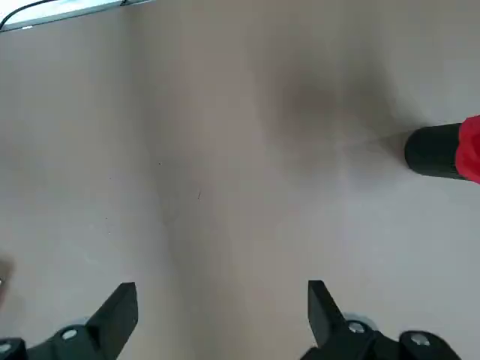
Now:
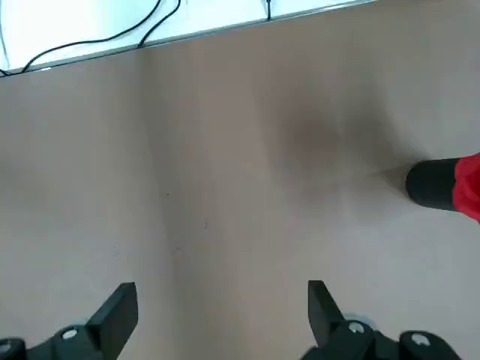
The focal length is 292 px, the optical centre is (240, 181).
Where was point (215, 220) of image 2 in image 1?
[209, 189]
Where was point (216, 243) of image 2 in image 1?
[210, 212]
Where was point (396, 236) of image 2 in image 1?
[392, 205]
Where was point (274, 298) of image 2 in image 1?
[268, 267]
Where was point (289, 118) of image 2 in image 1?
[285, 83]
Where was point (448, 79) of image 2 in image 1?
[455, 40]
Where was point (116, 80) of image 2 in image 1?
[102, 41]
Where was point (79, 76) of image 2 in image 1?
[60, 35]
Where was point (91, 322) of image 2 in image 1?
on the gripper
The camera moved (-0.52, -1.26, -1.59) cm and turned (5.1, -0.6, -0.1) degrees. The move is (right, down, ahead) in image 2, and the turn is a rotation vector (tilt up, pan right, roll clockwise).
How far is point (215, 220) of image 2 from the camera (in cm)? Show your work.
Same point in image 1: (209, 189)
Lens distortion: small
Without the rotation = (209, 189) rotated by (-5.1, 0.6, 0.1) degrees = (212, 215)
Shift in y = 215 - 220 = -5 px, too small to triangulate
Estimated depth ≈ 58.8 cm
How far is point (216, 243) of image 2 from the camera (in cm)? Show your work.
Same point in image 1: (210, 212)
Lens distortion: small
Without the rotation = (210, 212) rotated by (-5.1, 0.6, 0.1) degrees = (213, 239)
Shift in y = 239 - 243 = -4 px, too small to triangulate
Estimated depth ≈ 58.8 cm
